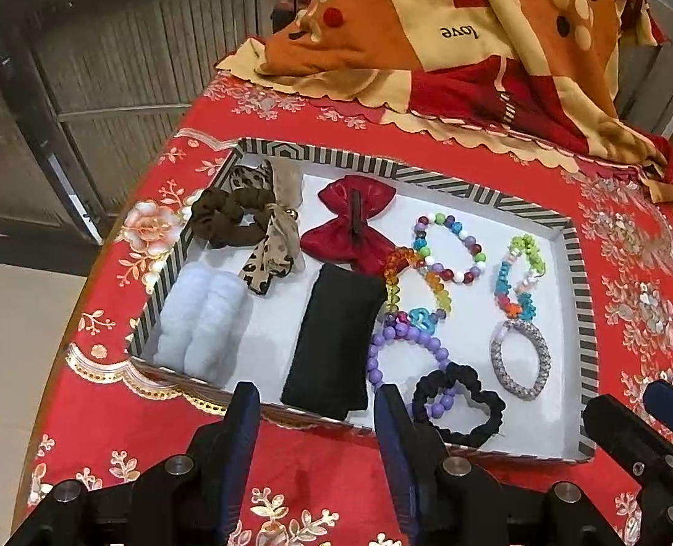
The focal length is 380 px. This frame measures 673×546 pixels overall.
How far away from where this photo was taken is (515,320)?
0.940ft

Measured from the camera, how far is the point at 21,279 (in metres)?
1.15

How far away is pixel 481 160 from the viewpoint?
411 millimetres

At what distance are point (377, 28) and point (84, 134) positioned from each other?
0.89 meters

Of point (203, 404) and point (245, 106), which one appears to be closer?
point (203, 404)

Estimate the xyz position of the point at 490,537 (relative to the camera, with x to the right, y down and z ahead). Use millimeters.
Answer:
(30, 48, 54)

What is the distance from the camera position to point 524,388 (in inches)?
9.97

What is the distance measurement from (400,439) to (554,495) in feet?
0.14

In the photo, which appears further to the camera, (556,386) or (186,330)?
(556,386)

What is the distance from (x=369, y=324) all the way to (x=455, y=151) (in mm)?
268

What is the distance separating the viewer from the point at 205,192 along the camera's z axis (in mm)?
284

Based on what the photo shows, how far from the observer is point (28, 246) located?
1.23 m

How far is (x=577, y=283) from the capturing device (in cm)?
29.0

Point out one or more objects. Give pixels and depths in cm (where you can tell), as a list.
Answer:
- black ruffled fabric scrunchie (461, 405): 25.1 cm
- red satin bow (351, 226): 30.8 cm
- shallow rectangular tray (575, 296): 28.8 cm
- silver mesh bangle (520, 358)
- red tablecloth (319, 487): 21.5 cm
- purple round-bead bracelet (403, 346)

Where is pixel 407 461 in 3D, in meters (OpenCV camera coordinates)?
(0.018, 0.045, 0.082)

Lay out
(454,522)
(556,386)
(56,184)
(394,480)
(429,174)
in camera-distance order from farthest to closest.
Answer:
(56,184) → (429,174) → (556,386) → (394,480) → (454,522)

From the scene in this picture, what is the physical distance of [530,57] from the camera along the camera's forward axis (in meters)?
0.43

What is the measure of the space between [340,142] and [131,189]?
0.95 meters
